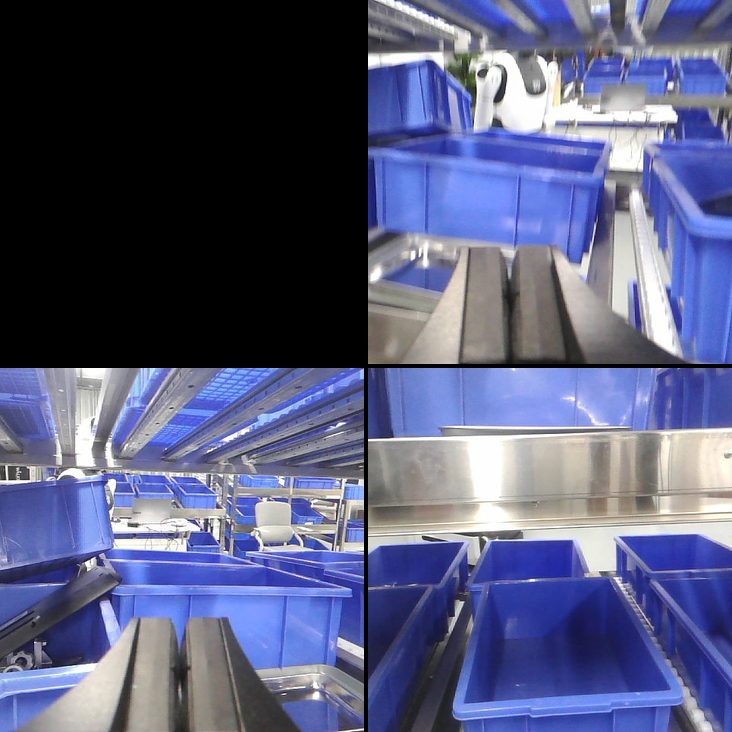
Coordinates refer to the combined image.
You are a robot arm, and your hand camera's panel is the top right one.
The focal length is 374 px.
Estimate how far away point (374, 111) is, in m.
1.010
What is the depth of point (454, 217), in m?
0.744
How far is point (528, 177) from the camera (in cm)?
67.7
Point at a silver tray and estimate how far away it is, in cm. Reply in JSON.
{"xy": [397, 267], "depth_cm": 65.9}
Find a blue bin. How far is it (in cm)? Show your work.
Pixel: (489, 186)
Edge pixels: (375, 175), (599, 202)
Size in the image = sqrt((599 - 375)**2 + (202 - 175)**2) = 226 px
Actual size ~ 45.3 cm
Depth = focal length * actual size / size in the image = 374 * 45.3 / 226 = 75.0 cm
